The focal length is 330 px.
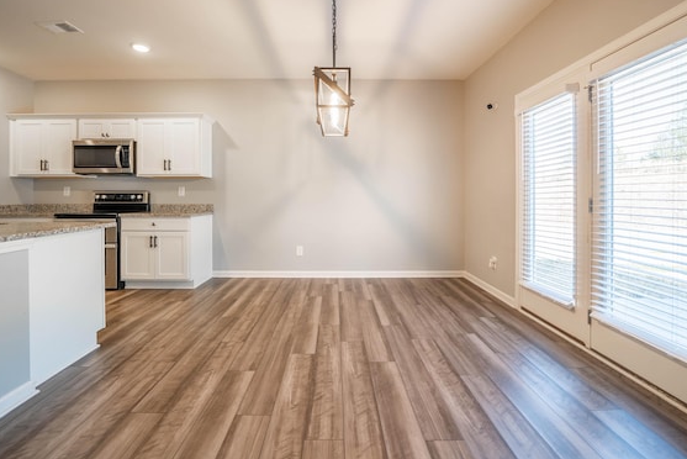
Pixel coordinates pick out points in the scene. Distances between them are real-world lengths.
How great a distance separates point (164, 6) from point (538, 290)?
4.08m

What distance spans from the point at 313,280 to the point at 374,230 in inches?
42.7

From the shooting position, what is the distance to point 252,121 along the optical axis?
4480 mm

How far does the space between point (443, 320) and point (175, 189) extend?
3798mm

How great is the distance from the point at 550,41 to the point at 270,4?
2.36 m

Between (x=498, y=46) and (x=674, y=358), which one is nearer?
(x=674, y=358)

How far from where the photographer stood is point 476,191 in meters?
4.18

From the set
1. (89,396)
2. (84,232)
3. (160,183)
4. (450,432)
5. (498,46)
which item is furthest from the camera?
(160,183)

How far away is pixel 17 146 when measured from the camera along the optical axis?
4168 mm

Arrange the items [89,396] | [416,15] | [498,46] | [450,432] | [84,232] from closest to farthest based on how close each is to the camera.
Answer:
[450,432]
[89,396]
[84,232]
[416,15]
[498,46]

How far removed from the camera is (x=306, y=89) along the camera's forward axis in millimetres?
4461

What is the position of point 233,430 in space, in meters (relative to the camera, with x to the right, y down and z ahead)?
(-0.49, 0.89, 1.44)

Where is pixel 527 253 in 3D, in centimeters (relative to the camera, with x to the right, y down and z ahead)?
(171, 22, 305)

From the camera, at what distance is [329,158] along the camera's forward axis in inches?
178

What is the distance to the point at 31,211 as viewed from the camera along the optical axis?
14.4 feet

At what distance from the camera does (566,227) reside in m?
2.51

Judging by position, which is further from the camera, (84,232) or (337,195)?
(337,195)

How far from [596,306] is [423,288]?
6.39 ft

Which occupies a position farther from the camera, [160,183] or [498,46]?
[160,183]

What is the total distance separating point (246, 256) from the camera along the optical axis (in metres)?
4.55

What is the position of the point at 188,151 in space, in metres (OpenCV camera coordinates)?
(-1.98, -1.00, 4.14)

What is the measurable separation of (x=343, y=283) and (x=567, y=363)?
8.49ft

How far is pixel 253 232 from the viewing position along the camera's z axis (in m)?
4.54
